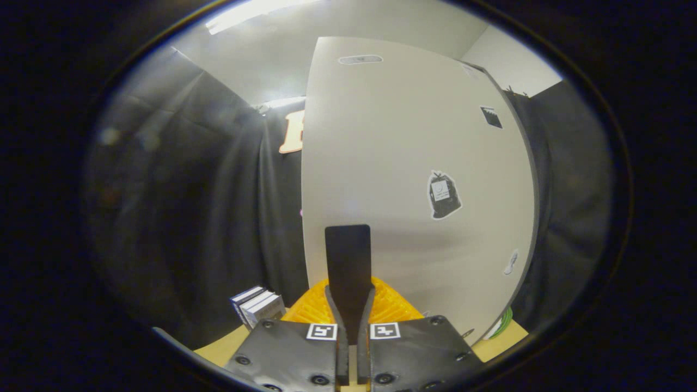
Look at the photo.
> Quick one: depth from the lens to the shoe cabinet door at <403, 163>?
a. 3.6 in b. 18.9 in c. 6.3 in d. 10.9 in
c.
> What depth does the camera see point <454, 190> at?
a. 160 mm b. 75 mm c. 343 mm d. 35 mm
a.
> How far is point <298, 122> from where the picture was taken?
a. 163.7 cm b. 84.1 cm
b.
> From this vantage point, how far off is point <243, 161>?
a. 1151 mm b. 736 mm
b.
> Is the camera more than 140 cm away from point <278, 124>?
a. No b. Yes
a.
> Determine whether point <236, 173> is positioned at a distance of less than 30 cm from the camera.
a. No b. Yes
a.
